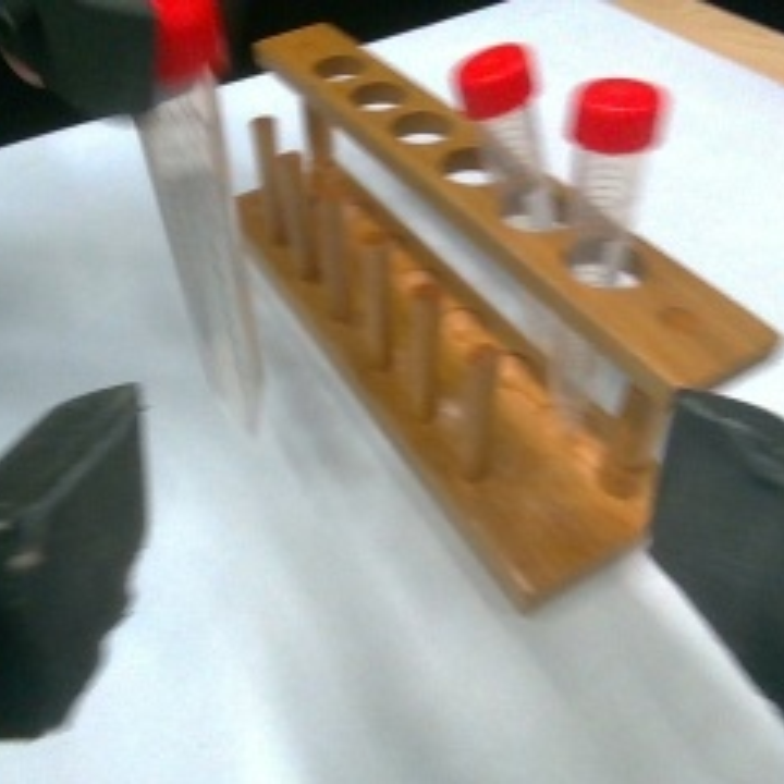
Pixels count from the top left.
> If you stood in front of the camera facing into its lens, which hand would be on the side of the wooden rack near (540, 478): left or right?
left
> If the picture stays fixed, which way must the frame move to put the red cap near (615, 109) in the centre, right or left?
right
